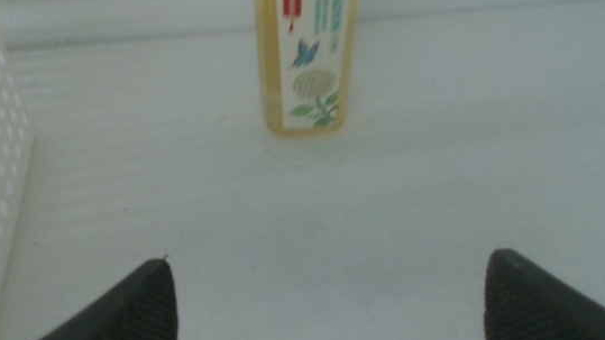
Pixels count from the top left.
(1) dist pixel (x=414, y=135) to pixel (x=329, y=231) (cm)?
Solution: 11.3
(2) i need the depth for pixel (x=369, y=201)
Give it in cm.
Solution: 33.4
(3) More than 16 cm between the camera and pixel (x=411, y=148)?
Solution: yes
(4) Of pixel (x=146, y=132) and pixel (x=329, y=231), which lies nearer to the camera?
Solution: pixel (x=329, y=231)
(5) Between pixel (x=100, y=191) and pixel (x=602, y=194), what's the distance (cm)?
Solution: 33.5
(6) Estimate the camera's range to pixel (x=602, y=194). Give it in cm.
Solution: 33.9
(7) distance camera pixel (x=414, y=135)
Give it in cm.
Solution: 38.0
